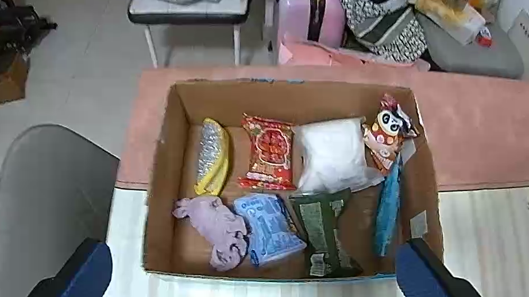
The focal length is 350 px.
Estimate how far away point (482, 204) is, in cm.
48.7
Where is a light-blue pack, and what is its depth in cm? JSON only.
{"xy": [270, 229], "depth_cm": 42.9}
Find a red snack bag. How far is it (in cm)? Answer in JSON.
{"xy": [268, 152], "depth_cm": 49.6}
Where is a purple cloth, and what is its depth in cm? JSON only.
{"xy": [217, 229], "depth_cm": 43.5}
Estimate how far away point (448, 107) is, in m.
0.578
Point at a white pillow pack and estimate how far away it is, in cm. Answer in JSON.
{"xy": [329, 149], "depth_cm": 47.5}
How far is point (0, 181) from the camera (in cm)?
37.4
